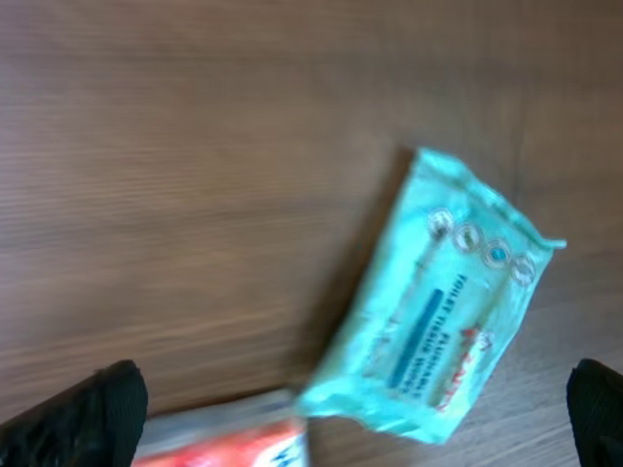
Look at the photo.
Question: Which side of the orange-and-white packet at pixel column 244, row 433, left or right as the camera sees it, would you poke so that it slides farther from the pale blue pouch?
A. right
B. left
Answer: A

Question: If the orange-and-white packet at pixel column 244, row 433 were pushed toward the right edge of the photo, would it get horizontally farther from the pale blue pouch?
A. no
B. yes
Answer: A

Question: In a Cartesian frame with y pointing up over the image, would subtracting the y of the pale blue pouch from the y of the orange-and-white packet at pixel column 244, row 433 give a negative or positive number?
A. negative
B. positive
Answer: A

